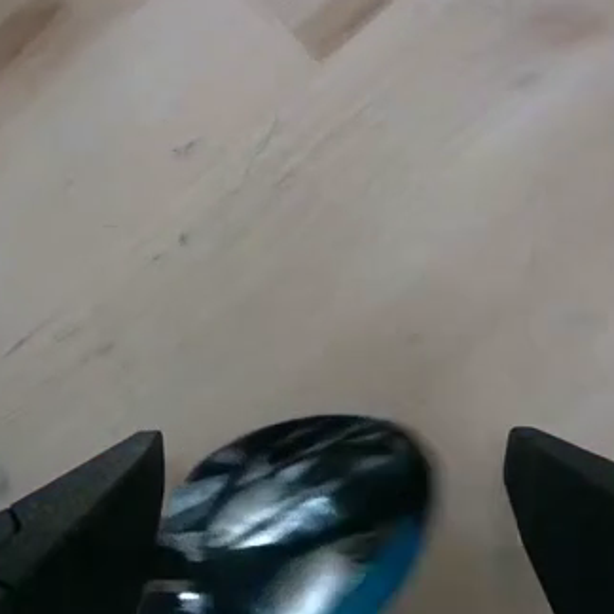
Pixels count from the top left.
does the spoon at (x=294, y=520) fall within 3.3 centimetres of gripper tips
Yes.
